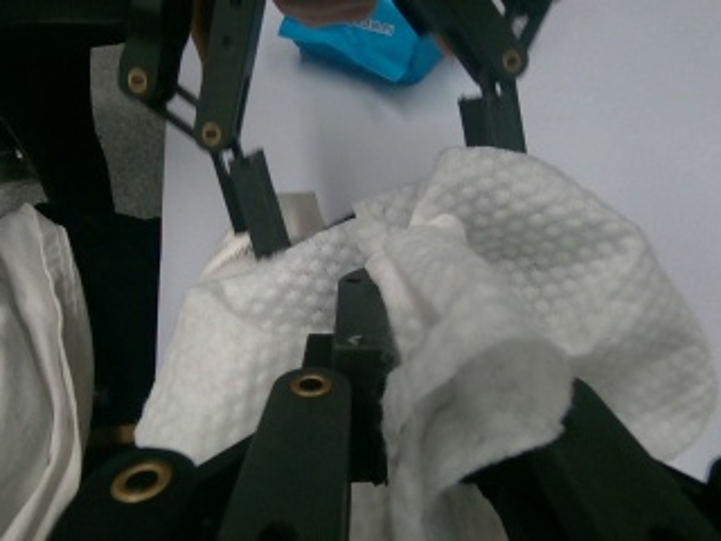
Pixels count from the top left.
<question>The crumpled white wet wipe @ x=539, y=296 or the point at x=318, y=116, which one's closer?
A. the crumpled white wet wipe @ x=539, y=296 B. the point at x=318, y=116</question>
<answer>A.</answer>
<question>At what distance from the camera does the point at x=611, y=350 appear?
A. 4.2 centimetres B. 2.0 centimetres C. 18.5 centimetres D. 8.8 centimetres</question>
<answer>D.</answer>
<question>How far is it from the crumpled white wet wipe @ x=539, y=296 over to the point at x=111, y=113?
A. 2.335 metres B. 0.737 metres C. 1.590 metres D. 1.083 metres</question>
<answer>C.</answer>
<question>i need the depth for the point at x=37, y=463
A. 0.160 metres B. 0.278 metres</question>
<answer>B.</answer>
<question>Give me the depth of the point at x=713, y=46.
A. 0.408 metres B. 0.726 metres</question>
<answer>A.</answer>
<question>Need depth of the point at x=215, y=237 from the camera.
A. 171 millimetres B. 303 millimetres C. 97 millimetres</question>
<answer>B.</answer>
